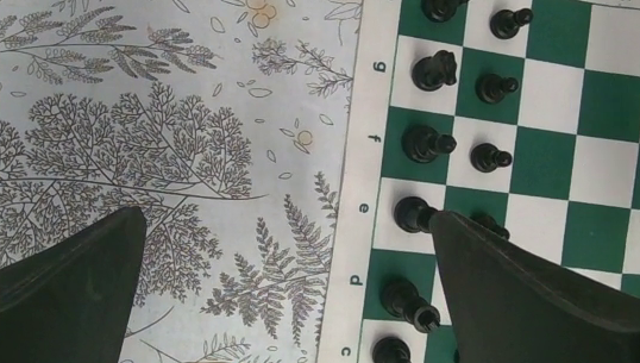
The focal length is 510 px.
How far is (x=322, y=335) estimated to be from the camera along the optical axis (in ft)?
0.870

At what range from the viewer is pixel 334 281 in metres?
0.264

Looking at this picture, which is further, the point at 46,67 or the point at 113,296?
the point at 46,67

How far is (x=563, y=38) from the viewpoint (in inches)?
11.11

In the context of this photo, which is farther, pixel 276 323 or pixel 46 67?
pixel 276 323

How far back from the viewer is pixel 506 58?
276mm

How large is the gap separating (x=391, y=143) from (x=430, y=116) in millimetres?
25

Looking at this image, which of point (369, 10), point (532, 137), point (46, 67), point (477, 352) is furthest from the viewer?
point (532, 137)

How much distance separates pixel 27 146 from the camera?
0.231m

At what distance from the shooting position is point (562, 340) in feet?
0.269

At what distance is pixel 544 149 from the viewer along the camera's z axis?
28.4 centimetres

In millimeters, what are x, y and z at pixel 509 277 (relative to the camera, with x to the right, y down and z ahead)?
(36, 18, 101)

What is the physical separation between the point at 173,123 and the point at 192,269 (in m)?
0.072

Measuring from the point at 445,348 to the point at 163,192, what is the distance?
16.8 cm

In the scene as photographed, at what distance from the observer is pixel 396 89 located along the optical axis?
0.264 meters

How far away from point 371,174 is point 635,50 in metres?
0.170

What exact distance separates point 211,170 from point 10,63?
105 mm

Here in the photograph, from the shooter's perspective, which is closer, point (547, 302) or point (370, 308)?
point (547, 302)

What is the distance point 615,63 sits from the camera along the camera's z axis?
0.290m

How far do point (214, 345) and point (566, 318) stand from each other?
20.5 centimetres

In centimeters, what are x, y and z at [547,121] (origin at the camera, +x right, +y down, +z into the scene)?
(12.4, -3.3, 28.3)

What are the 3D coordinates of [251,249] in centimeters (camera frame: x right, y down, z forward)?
(-3.4, 3.3, 25.5)

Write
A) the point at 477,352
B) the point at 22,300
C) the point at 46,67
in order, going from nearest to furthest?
the point at 22,300
the point at 477,352
the point at 46,67
